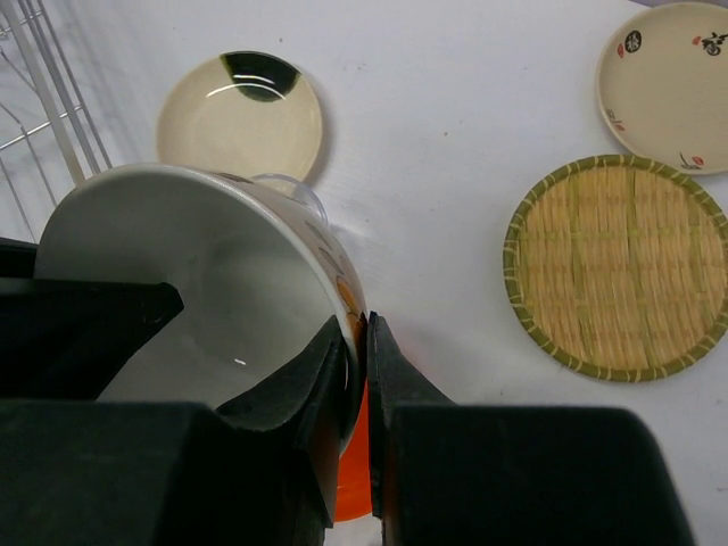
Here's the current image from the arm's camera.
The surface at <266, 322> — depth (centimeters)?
19 cm
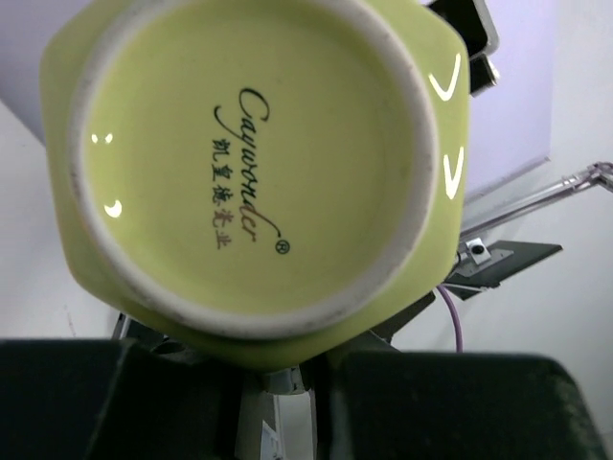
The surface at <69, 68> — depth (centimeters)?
6 cm
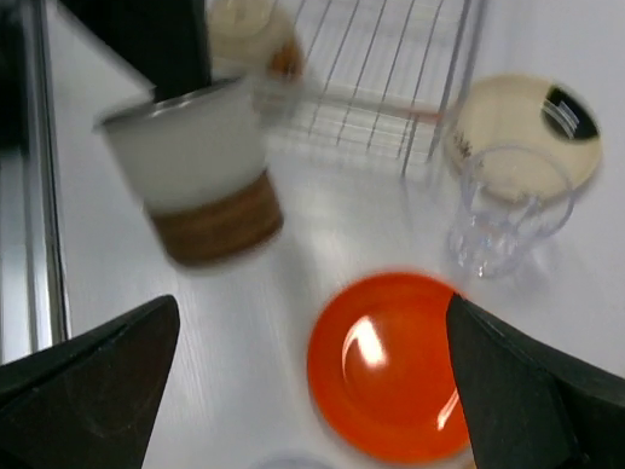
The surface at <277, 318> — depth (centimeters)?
41 cm
